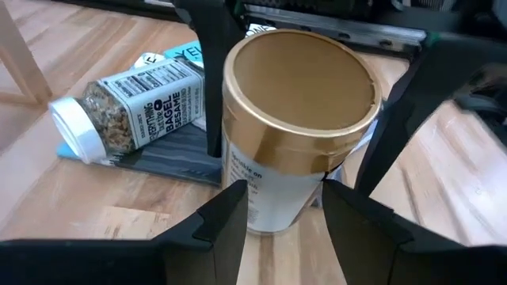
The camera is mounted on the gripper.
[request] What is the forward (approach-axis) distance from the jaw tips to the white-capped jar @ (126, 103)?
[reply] 7.1 centimetres.
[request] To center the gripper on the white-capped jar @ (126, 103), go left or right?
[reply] Left.
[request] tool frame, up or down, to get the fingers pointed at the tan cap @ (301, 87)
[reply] Up.
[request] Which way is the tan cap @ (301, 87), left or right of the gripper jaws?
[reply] Right.
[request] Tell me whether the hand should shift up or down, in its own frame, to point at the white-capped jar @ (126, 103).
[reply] Up.
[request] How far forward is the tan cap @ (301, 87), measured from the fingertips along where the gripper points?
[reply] 2.6 centimetres.
